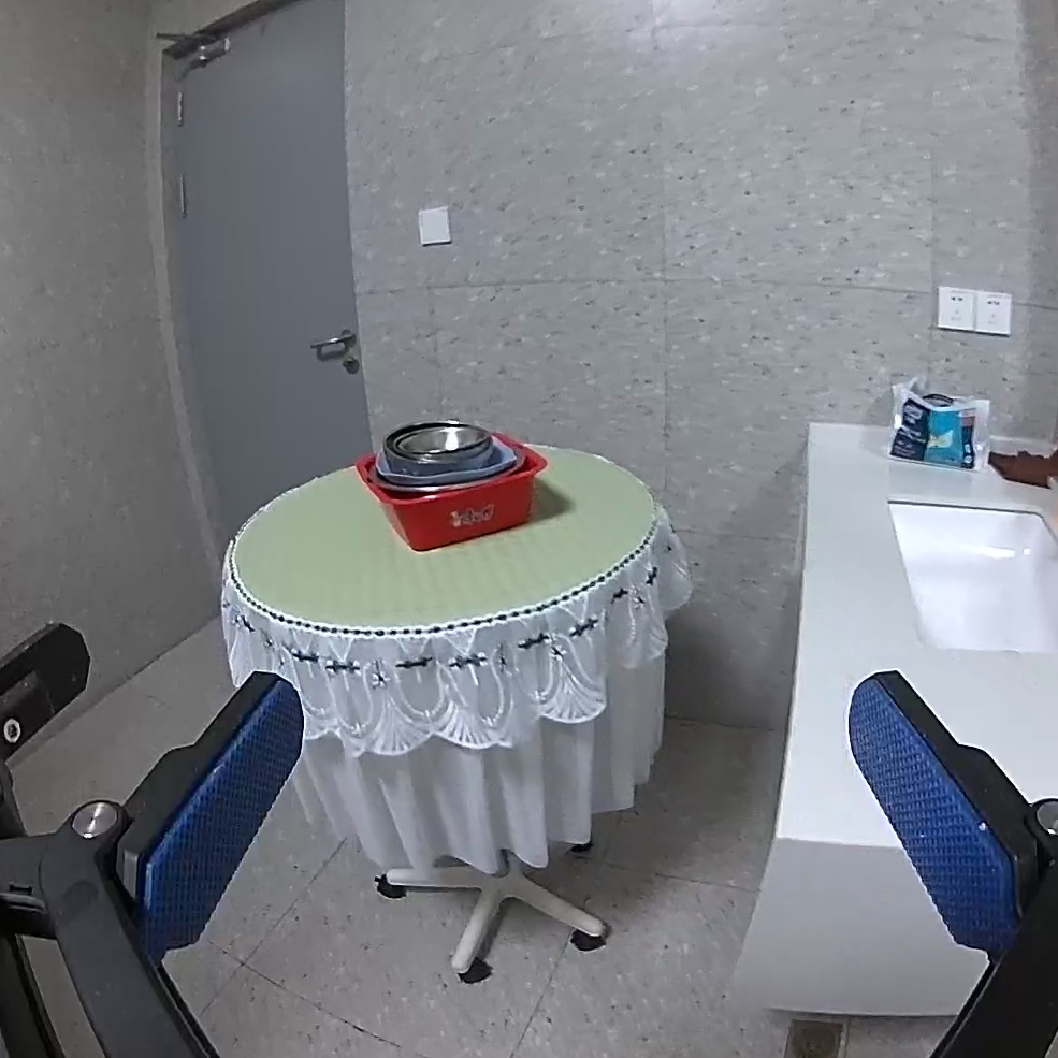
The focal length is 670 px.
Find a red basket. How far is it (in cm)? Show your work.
Pixel: (475, 509)
Edge pixels: (382, 504), (534, 482)
Span in pixels = √((534 − 382)² + (504 − 482)²) = 154 px
True span ≈ 18.6 cm
Depth = focal length × true span / span in pixels = 670 × 18.6 / 154 = 80.9 cm
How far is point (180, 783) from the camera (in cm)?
7.8
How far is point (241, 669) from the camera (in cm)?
72.6
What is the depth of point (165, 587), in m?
2.03
